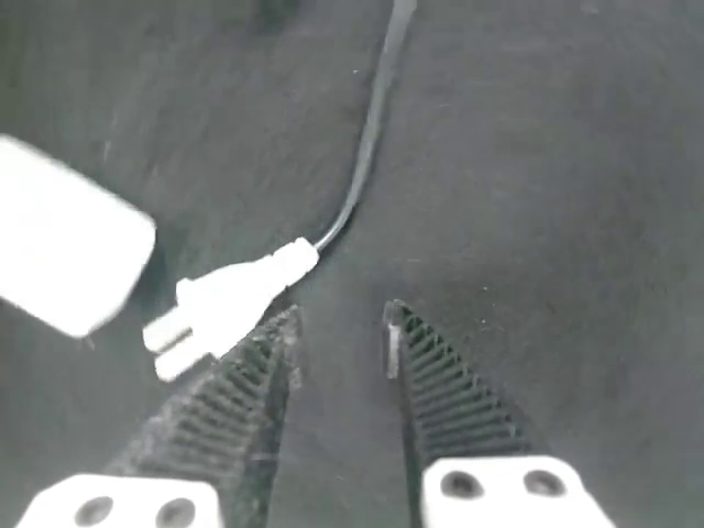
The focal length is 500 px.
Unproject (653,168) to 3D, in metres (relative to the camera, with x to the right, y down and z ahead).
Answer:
(0.098, -0.028, 0.159)

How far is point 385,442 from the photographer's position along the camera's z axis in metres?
0.17

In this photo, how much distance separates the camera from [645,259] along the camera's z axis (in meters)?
0.17

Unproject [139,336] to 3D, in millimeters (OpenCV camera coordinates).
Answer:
(-62, 24, 150)

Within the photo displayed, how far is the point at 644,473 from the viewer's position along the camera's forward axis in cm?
18.4

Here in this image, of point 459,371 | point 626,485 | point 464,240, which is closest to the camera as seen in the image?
point 459,371

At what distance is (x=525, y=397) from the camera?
17.0 cm

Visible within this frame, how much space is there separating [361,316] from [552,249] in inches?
2.56

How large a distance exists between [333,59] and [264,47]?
0.063ft

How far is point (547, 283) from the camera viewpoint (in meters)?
0.16

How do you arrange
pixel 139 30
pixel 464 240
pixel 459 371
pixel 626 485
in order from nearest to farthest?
pixel 459 371 < pixel 139 30 < pixel 464 240 < pixel 626 485

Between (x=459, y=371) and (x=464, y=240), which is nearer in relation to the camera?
(x=459, y=371)

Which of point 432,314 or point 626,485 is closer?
point 432,314

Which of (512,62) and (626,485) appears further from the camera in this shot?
(626,485)

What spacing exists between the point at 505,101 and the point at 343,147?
0.05 m

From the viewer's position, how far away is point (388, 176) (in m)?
0.15

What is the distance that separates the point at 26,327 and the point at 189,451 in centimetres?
9.1

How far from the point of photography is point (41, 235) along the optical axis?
5.24 inches

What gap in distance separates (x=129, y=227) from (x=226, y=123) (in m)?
0.04

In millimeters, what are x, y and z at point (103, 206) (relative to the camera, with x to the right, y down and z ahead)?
(-66, -14, 136)

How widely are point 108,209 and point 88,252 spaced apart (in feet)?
0.04

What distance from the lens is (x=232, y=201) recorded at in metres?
0.14

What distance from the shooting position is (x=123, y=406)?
6.05 inches
